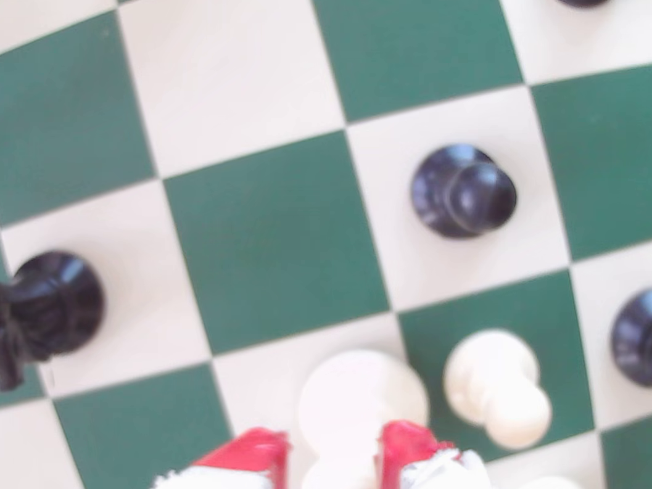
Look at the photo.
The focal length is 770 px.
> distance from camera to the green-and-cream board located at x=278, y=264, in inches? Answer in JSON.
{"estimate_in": 5.9}
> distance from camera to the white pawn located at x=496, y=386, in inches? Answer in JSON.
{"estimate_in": 5.1}
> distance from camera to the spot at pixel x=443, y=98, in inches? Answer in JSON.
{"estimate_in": 5.8}
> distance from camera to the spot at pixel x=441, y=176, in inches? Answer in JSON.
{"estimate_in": 5.6}
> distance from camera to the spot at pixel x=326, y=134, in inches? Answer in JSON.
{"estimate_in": 5.8}
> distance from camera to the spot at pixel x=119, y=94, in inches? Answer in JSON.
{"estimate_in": 5.7}
